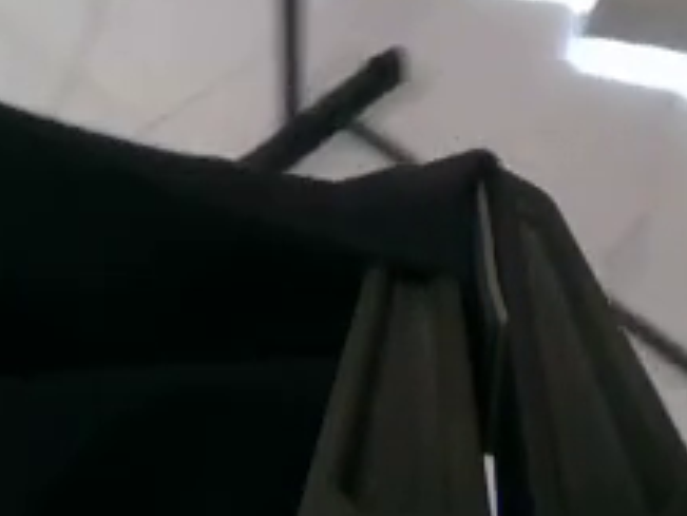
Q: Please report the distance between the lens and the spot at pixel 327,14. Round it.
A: 1.4m
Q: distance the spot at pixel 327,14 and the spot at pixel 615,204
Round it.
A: 0.5m
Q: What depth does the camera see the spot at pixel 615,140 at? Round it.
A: 1.3m
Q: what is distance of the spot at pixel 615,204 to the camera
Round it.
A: 1.2m
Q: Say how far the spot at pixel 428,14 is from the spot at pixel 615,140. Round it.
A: 0.3m
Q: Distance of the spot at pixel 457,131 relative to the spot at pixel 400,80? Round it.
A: 0.1m
